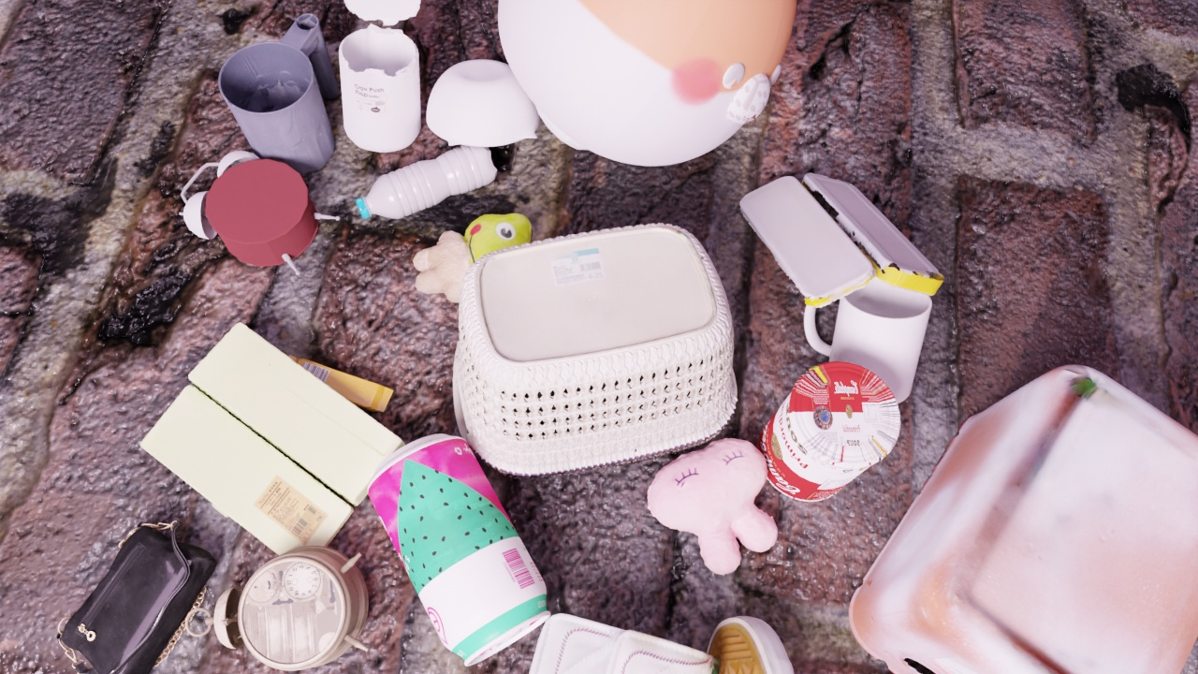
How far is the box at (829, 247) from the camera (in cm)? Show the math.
Endpoints: (741, 201), (942, 282)
Physical size ≈ 19.8 cm
Size in the image = √((942 − 741)² + (282 − 201)²) = 217 px
Focal length ≈ 860 px
Distance = focal length × physical size / size in the image = 860 × 19.8 / 217 = 78.5 cm
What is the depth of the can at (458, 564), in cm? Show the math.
Endpoints: (406, 444), (509, 644)
Physical size ≈ 17.7 cm
Size in the image = √((509 − 406)² + (644 − 444)²) = 225 px
Distance = focal length × physical size / size in the image = 860 × 17.7 / 225 = 67.7 cm
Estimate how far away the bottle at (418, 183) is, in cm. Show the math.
Endpoints: (358, 210), (491, 157)
Physical size ≈ 13.9 cm
Size in the image = √((491 − 358)² + (210 − 157)²) = 143 px
Distance = focal length × physical size / size in the image = 860 × 13.9 / 143 = 83.6 cm
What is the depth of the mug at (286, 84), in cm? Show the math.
Endpoints: (303, 14), (302, 174)
Physical size ≈ 15.4 cm
Size in the image = √((303 − 302)² + (174 − 14)²) = 160 px
Distance = focal length × physical size / size in the image = 860 × 15.4 / 160 = 82.8 cm
